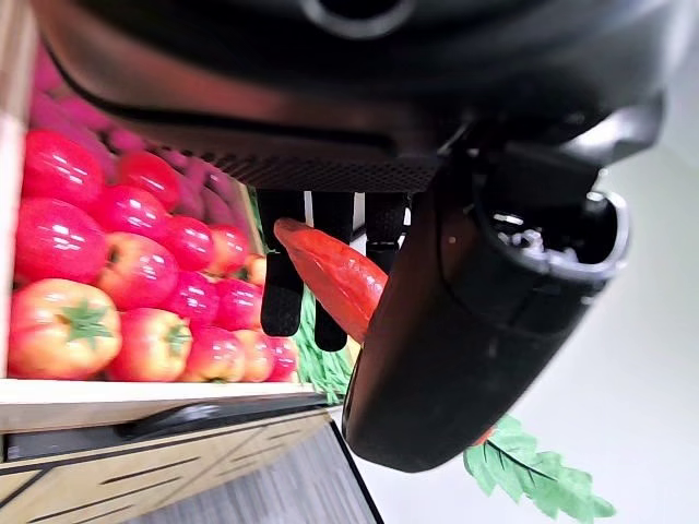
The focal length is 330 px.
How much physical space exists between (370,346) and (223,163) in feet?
0.171

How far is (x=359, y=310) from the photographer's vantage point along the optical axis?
0.113 metres

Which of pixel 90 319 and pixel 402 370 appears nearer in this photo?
pixel 402 370

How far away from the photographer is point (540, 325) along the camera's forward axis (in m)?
0.054

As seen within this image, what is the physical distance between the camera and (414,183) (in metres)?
0.095

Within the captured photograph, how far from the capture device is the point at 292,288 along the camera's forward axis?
5.80 inches

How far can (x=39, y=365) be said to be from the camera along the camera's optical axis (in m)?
0.200

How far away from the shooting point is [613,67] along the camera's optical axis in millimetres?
43

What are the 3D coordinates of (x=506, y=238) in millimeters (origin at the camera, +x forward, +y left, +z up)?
(51, -21, 6)

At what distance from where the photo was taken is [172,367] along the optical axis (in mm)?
280

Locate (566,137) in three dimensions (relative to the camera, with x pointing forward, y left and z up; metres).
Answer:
(0.050, -0.030, 0.021)

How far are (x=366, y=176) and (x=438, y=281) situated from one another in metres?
0.049

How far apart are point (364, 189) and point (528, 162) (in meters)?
0.058

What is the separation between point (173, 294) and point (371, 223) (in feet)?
0.874

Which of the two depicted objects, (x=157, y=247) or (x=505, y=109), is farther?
(x=157, y=247)

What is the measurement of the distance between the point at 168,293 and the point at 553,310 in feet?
1.117

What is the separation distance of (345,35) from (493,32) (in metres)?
0.018

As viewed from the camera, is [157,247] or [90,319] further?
[157,247]

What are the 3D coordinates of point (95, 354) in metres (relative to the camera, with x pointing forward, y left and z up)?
(0.227, 0.190, -0.055)

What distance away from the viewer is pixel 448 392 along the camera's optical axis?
0.218ft

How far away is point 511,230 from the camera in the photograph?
5.4 centimetres

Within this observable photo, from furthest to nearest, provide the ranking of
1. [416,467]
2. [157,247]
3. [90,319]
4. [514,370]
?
[157,247] → [90,319] → [416,467] → [514,370]

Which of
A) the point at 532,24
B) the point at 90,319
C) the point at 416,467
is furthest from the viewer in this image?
the point at 90,319
